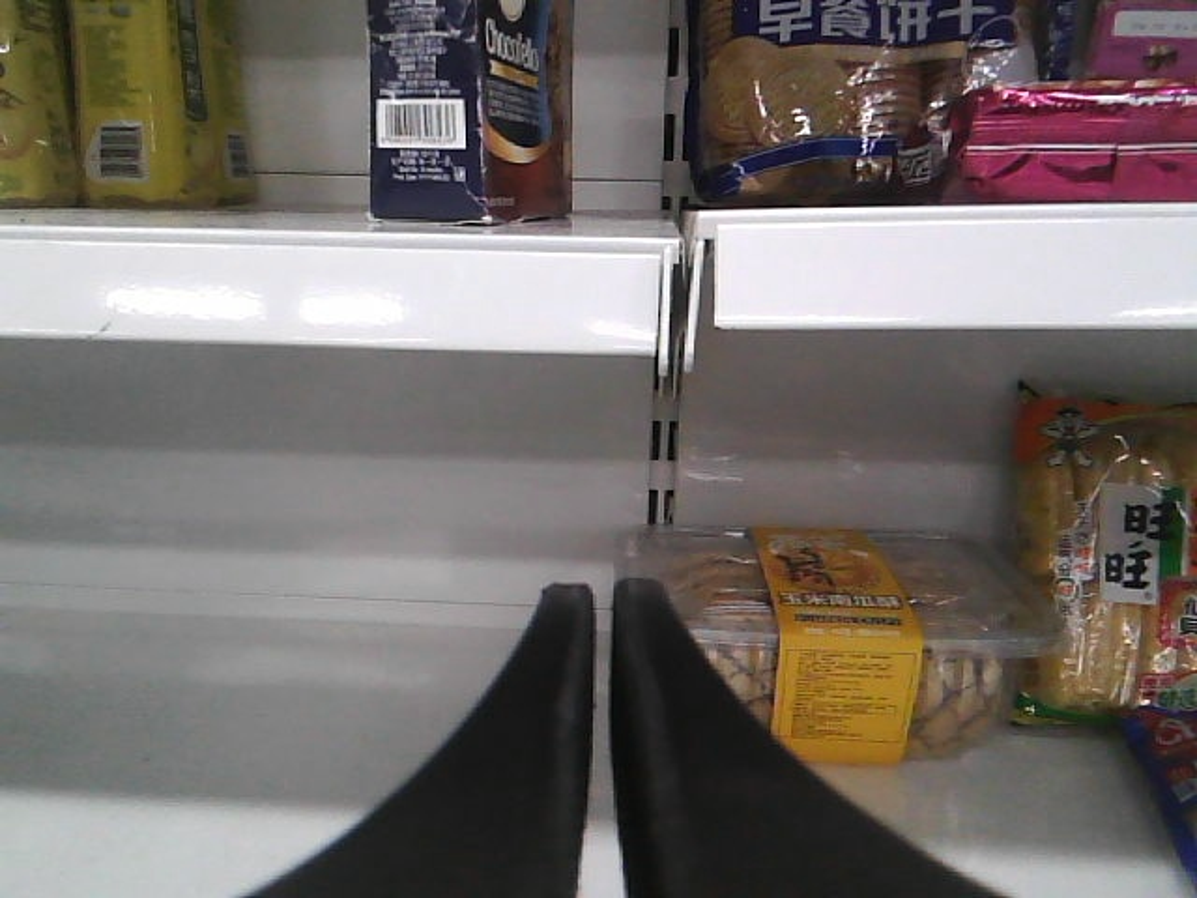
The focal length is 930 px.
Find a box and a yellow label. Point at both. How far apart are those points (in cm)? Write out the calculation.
Box: at (468, 73), depth: about 30.2 cm
Yellow label: at (850, 653), depth: about 46.3 cm
Difference in the image plane: about 28.3 cm
Depth difference = 46.3 - 30.2 = 16.1 cm
Distance = sqrt(difference in the image plane^2 + depth difference^2) = sqrt(28.3^2 + 16.1^2) = 32.6 cm
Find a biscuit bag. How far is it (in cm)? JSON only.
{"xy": [40, 173], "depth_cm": 44.2}
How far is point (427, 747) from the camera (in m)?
0.524
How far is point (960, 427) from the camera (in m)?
0.599
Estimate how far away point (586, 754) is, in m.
0.090
